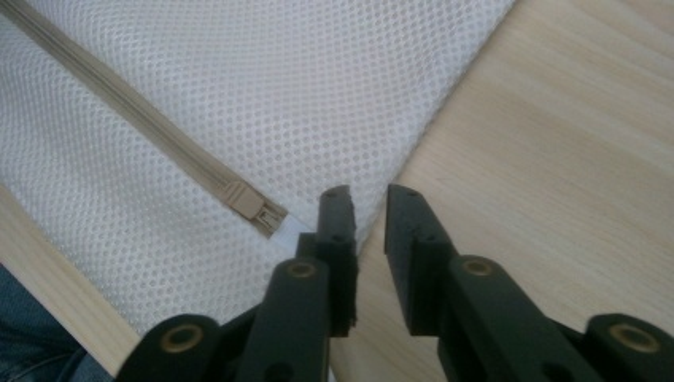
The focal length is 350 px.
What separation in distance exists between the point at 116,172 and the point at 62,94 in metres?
0.053

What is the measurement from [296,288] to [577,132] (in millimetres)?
134

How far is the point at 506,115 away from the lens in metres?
0.142

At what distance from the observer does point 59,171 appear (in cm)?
16.4

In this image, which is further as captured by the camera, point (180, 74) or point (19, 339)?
point (19, 339)

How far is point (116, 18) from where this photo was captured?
0.578 ft

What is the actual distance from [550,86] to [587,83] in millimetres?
14

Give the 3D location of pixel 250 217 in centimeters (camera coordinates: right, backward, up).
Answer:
(-3.5, -14.2, -1.1)

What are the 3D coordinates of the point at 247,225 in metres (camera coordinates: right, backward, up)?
(-0.036, -0.140, -0.014)

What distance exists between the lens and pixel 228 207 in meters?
0.144

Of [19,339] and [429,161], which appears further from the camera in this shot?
[19,339]

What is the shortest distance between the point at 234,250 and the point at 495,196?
10.4 centimetres

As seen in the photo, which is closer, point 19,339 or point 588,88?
point 588,88

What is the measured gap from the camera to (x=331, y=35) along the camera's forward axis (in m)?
0.162

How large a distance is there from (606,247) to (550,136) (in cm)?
4.6

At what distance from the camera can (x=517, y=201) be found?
0.442ft

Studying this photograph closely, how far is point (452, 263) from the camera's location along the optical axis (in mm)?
68

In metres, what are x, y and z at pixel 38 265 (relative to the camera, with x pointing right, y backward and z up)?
(-0.139, -0.160, -0.035)

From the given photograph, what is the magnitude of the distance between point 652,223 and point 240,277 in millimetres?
152

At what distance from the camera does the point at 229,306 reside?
0.416 feet

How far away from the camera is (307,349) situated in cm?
4.8
